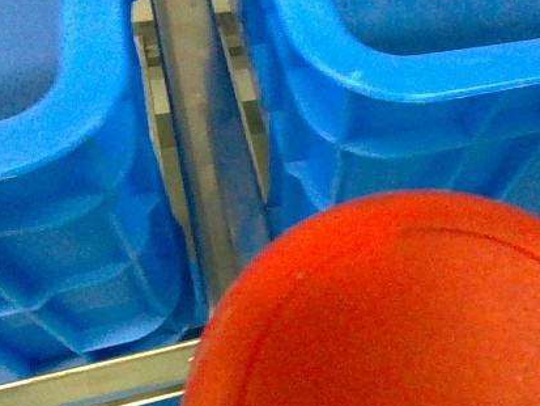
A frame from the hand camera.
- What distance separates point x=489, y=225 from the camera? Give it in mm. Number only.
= 72
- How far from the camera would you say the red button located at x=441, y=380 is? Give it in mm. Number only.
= 67
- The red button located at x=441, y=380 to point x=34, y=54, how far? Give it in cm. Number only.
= 36.3
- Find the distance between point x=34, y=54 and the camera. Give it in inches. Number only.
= 14.3
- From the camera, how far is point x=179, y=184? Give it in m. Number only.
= 0.286
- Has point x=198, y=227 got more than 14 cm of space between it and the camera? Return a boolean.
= True
